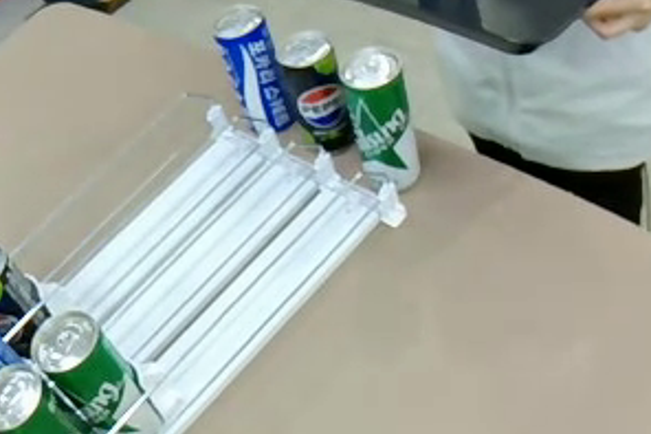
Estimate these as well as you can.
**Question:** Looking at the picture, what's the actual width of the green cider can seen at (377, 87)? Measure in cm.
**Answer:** 4.7

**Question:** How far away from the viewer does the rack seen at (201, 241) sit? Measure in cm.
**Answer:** 74.7

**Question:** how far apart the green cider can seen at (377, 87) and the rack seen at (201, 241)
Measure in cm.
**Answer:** 22.5

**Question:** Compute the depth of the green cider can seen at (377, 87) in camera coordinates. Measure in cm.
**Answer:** 61.7

